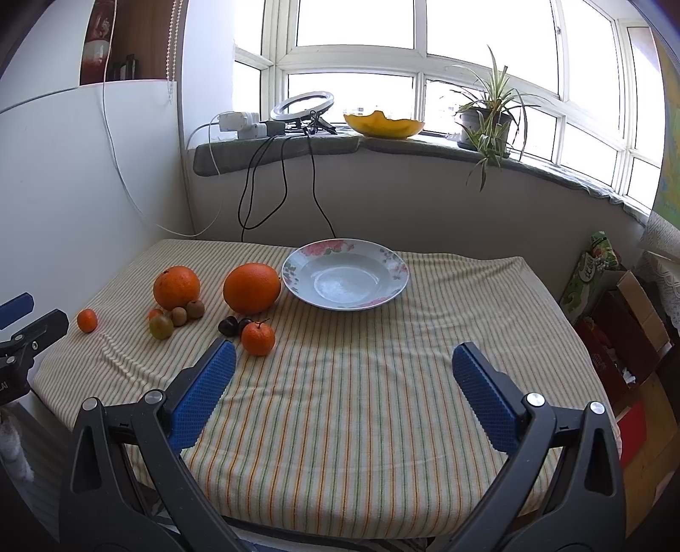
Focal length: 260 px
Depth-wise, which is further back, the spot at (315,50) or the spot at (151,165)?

spot at (315,50)

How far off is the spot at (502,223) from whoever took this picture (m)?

0.563

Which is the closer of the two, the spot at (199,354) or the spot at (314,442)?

spot at (314,442)

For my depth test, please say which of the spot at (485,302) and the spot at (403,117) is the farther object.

spot at (403,117)

